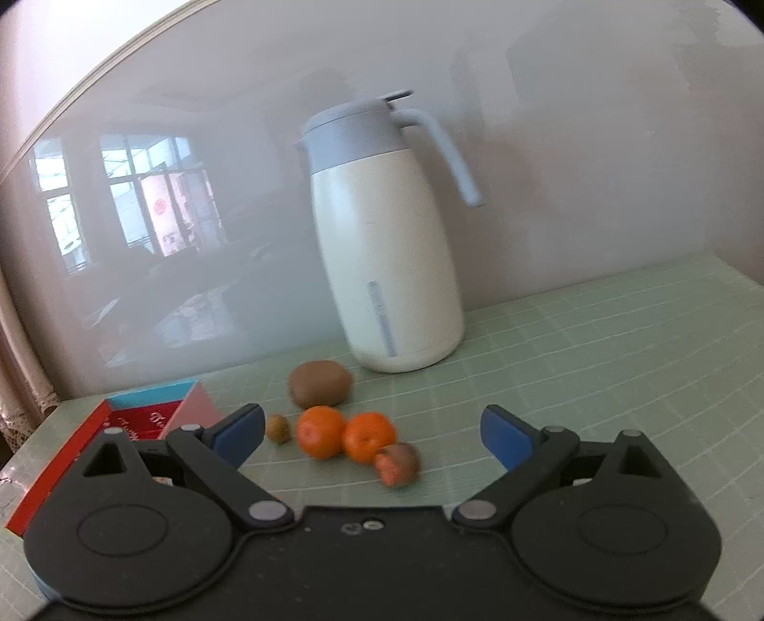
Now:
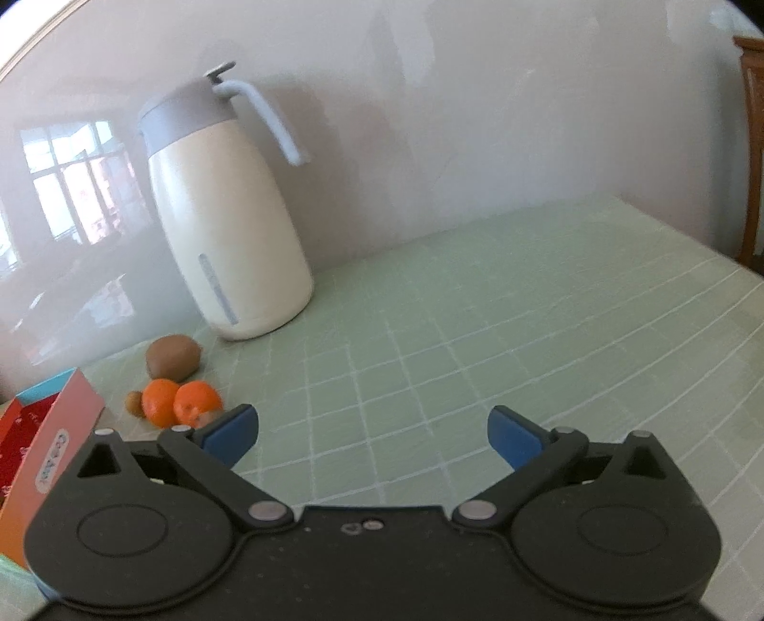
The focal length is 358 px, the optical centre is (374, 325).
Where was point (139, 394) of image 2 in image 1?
[280, 419]
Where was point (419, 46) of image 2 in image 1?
[561, 99]
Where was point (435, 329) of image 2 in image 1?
[595, 376]
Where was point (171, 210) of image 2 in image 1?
[338, 232]
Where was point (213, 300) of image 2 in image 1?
[374, 329]
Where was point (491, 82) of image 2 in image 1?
[619, 140]
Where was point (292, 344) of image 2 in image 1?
[455, 381]
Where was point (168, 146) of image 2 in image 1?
[341, 166]
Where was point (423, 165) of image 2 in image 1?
[562, 216]
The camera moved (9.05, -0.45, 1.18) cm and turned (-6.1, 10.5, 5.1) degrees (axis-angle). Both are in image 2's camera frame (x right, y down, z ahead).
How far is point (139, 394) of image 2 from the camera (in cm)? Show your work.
Same point in image 1: (280, 419)
Lens distortion: too large to triangulate
Depth by eye ≈ 27.5 cm
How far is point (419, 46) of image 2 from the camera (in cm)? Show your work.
Same point in image 1: (561, 99)
Lens distortion: too large to triangulate
Depth by eye ≈ 32.6 cm
